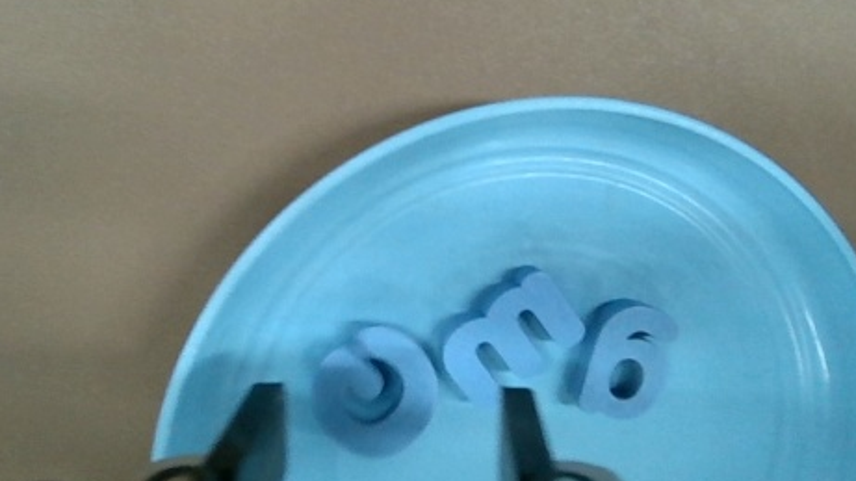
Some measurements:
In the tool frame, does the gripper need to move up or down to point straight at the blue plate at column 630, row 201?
The gripper should go up.
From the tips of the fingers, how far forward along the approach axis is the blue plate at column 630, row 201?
0.034 m more.
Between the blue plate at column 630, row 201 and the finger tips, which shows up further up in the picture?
The blue plate at column 630, row 201 is further up in the picture.
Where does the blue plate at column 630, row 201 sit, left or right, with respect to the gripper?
Going by the photo, right.
